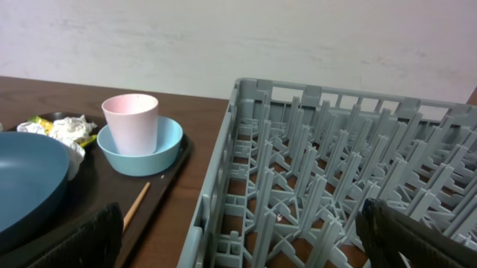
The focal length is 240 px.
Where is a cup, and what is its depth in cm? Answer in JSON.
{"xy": [136, 130], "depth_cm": 32.6}
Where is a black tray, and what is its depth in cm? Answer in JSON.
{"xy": [100, 186], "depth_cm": 31.7}
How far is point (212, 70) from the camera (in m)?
0.58
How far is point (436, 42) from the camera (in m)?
0.52
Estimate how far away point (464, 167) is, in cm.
41.4
